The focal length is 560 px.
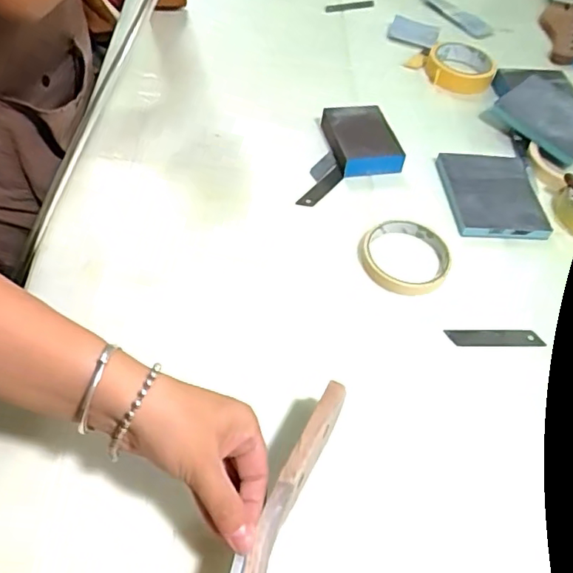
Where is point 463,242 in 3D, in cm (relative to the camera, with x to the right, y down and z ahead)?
(18.1, -4.5, 57.4)

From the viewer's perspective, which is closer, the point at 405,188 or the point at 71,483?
the point at 71,483

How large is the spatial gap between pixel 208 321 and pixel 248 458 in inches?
7.52

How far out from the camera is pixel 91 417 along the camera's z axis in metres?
0.316

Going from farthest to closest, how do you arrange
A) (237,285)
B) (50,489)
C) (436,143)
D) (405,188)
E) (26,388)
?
(436,143)
(405,188)
(237,285)
(50,489)
(26,388)

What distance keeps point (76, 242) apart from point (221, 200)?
0.494ft

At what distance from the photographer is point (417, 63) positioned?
75.9 cm

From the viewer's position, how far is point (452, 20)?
2.726 feet

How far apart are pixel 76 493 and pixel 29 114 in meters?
0.387

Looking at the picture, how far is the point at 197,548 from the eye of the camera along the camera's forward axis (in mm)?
380

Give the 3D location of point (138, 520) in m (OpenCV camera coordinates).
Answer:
(-0.102, 0.161, 0.387)

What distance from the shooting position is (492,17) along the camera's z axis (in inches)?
33.77

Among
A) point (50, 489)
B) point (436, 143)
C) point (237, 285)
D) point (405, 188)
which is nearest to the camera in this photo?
point (50, 489)

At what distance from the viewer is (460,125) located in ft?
2.374

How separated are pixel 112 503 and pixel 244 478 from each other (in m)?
0.111

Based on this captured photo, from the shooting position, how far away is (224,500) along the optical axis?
1.028 ft

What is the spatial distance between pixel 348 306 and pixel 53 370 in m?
0.289

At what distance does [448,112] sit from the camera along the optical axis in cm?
73.7

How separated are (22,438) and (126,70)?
1.516 ft

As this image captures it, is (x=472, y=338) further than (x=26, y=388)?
Yes

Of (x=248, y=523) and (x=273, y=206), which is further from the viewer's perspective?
(x=273, y=206)

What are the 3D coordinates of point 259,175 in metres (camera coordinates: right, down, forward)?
(-0.029, -0.121, 0.613)

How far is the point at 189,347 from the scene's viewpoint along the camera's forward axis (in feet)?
1.675
